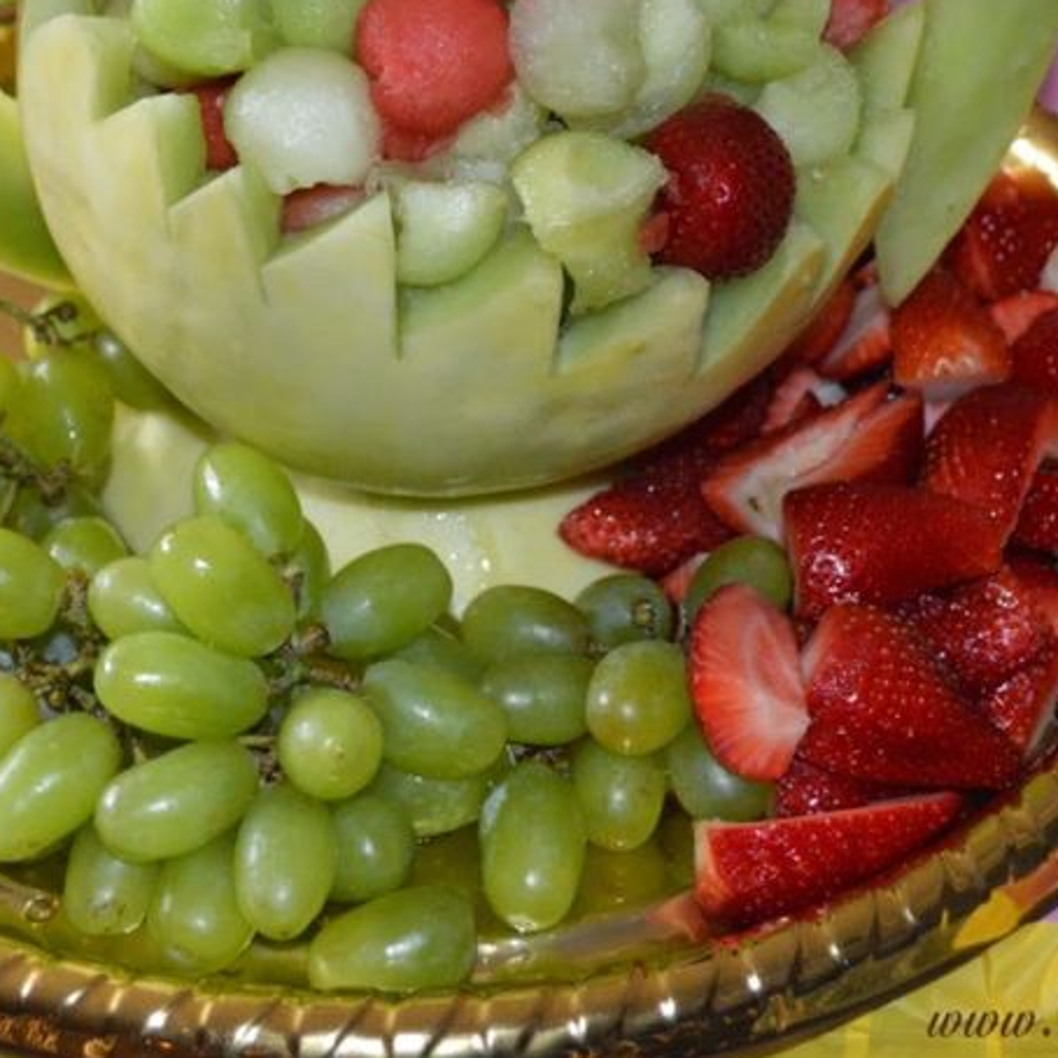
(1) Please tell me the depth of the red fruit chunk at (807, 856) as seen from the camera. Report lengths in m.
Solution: ~0.545 m
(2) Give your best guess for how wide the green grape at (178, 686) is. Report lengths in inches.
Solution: ~0.7 in
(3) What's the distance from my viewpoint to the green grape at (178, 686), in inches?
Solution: ~21.2 in
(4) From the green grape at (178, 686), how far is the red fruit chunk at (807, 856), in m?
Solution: ~0.108 m
